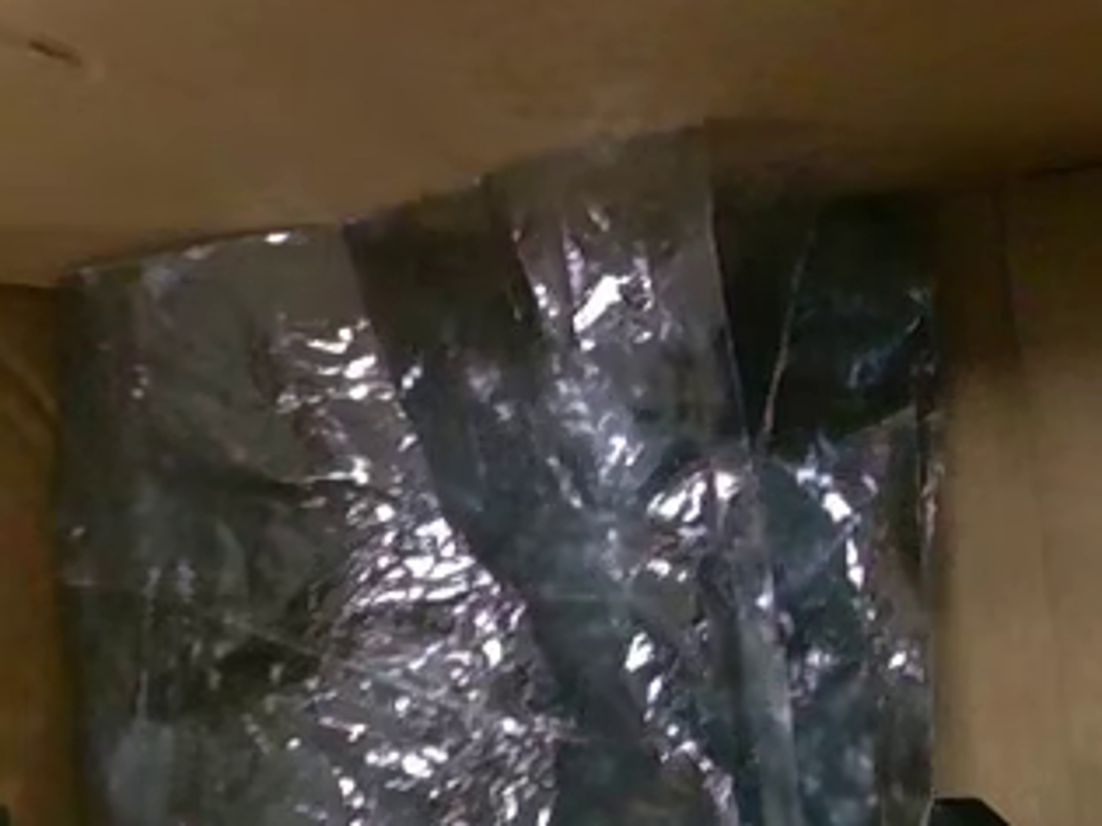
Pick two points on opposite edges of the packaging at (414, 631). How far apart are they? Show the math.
True size: about 16.1 cm
Edge pixels: (65, 635), (929, 626)
Size in pixels = sqrt((929 - 65)^2 + (635 - 626)^2) = 864 px
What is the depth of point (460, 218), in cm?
22.5
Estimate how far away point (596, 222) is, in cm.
20.0
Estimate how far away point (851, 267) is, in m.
0.23
